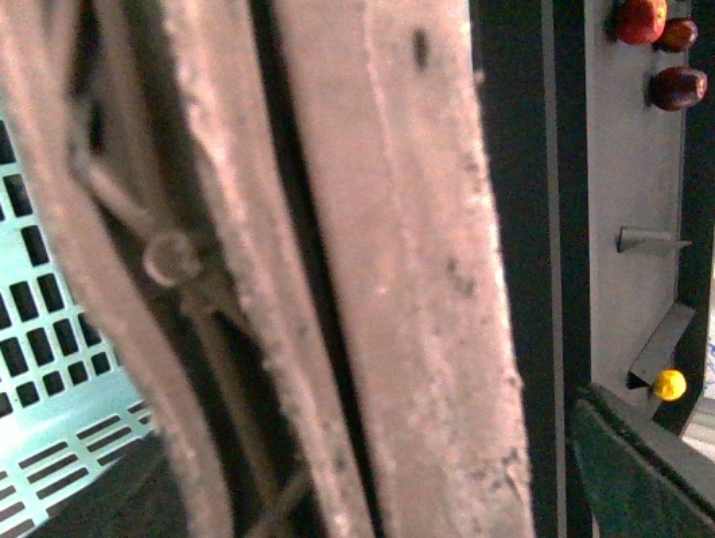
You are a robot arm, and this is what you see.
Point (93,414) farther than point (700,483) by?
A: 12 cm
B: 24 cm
B
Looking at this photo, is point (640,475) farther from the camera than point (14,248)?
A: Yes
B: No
B
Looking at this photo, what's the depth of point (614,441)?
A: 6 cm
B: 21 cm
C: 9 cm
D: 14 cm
C
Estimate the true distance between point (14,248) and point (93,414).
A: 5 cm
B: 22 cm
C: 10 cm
C
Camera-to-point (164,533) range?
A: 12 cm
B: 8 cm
B
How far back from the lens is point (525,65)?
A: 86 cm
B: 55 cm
B
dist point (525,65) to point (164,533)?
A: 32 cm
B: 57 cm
B
